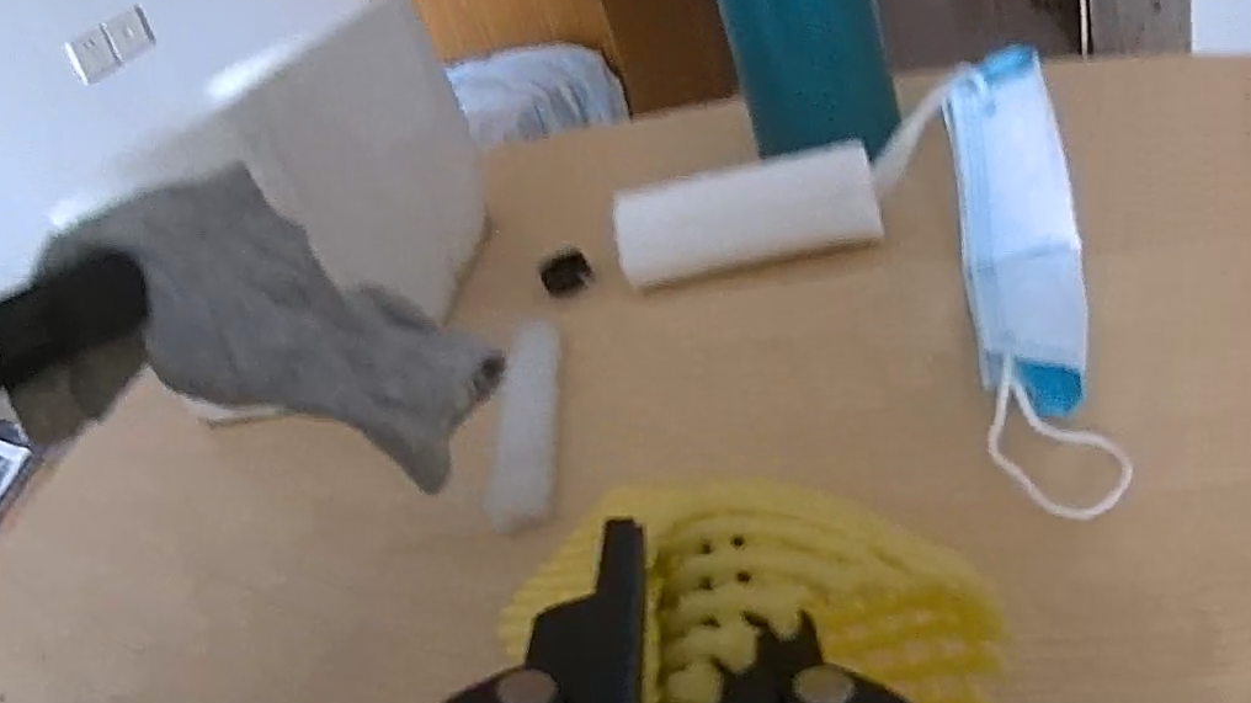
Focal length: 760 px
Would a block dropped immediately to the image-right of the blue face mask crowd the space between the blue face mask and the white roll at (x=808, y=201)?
No.
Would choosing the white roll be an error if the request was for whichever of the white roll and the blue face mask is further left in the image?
No.
